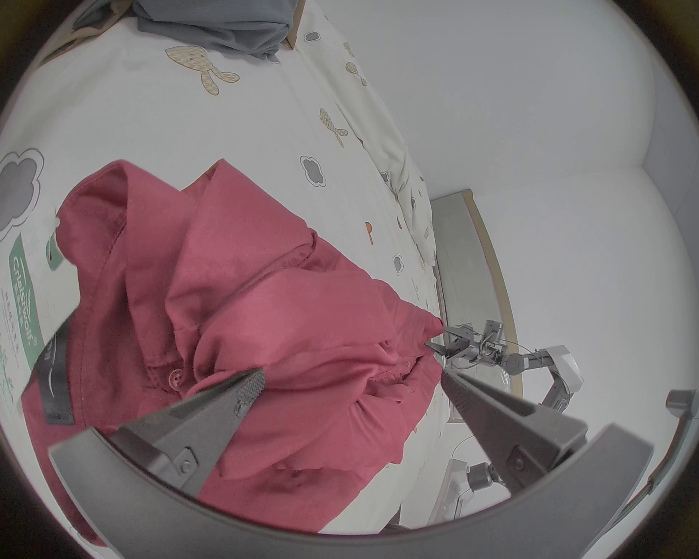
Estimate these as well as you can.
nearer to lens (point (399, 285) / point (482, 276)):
point (399, 285)
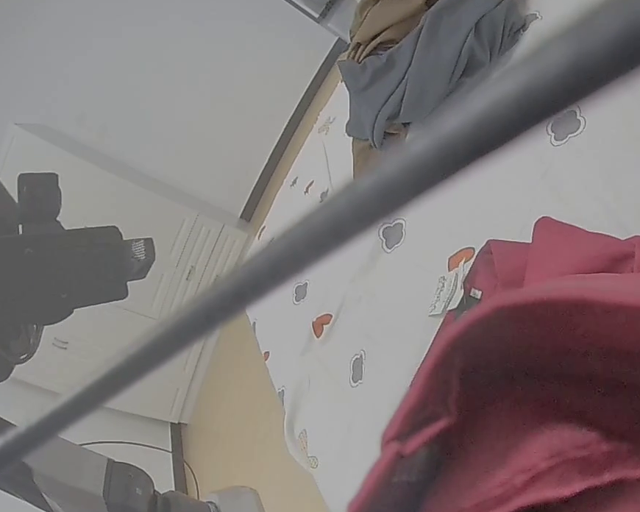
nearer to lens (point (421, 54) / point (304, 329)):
point (421, 54)
